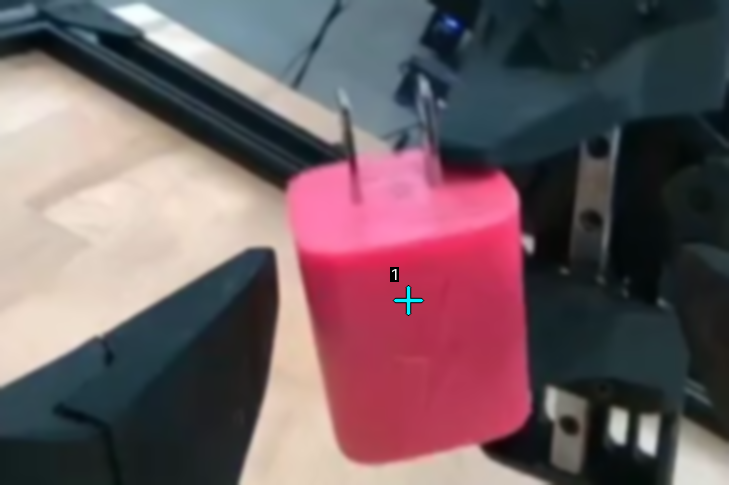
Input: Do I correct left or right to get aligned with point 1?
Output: left
